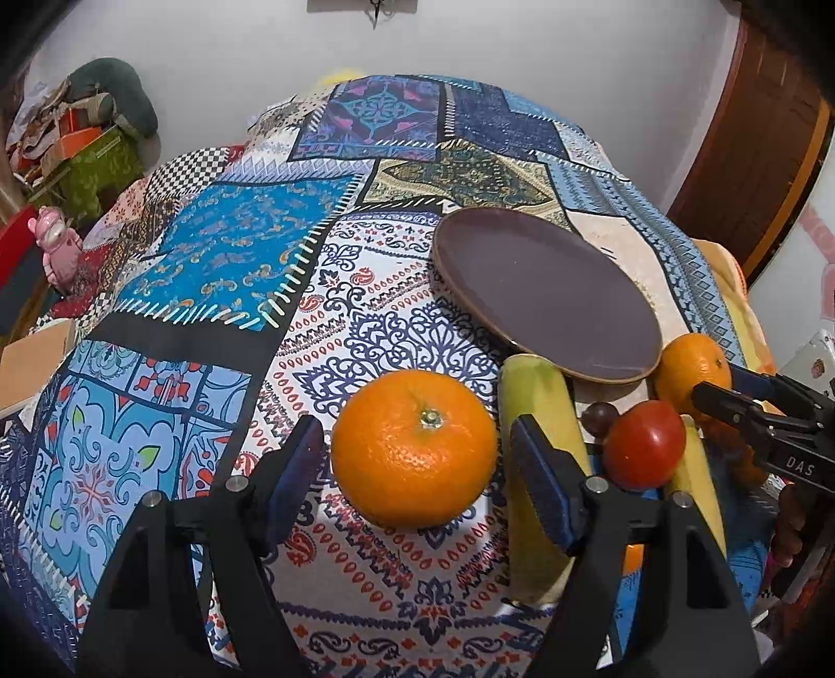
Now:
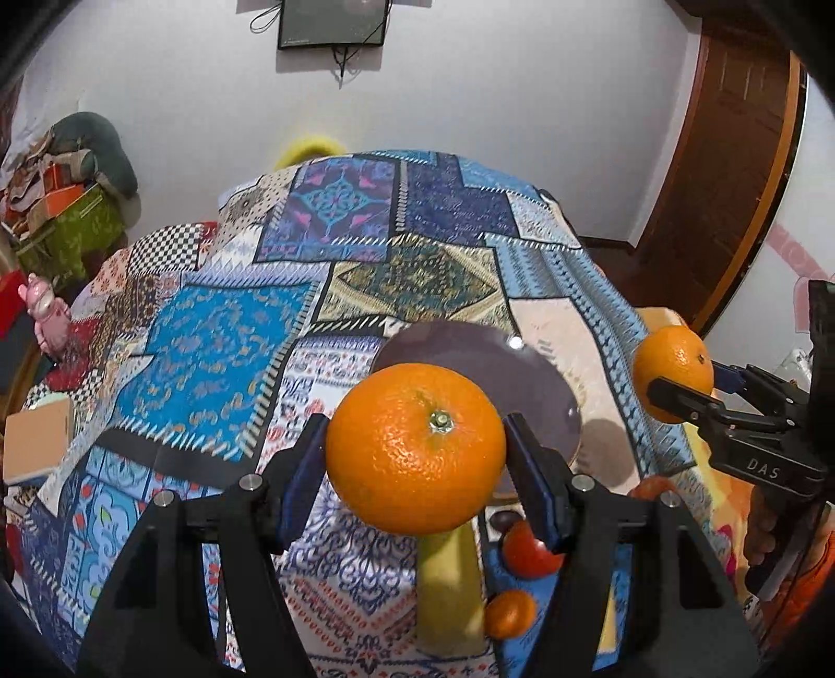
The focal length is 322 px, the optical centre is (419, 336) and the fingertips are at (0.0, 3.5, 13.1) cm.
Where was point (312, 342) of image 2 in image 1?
[360, 216]
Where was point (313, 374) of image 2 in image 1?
[362, 242]
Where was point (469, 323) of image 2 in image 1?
[534, 217]
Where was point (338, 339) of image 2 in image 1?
[390, 213]
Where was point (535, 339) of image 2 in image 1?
[597, 246]
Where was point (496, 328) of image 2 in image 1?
[560, 228]
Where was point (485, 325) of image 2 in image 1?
[549, 220]
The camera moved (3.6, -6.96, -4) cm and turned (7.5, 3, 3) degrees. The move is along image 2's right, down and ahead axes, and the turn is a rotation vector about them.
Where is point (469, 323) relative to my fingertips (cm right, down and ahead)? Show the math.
In image 1: (534, 217)
Lens distortion: too large to triangulate
Depth ~ 34.2 cm
Right of the camera = (x - centre x) * depth / focal length = (469 - 419) * 34.2 / 322 = 5.3 cm
Down from the camera = (y - centre y) * depth / focal length = (323 - 336) * 34.2 / 322 = -1.4 cm
From the fingertips = (right, down, depth) - fingertips = (5.3, -1.4, 34.2) - (0.0, 3.5, 13.1) = (5.3, -4.9, 21.1) cm
Between the fingers? no
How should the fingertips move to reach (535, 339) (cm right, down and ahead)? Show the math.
In image 1: (597, 246)
Lens distortion: too large to triangulate
Depth ~ 35.7 cm
Right of the camera ~ 13.4 cm
Down from the camera ~ 0.4 cm
From the fingertips = (right, down, depth) - fingertips = (13.4, 0.4, 35.7) - (0.0, 3.5, 13.1) = (13.4, -3.1, 22.6) cm
Between the fingers? no
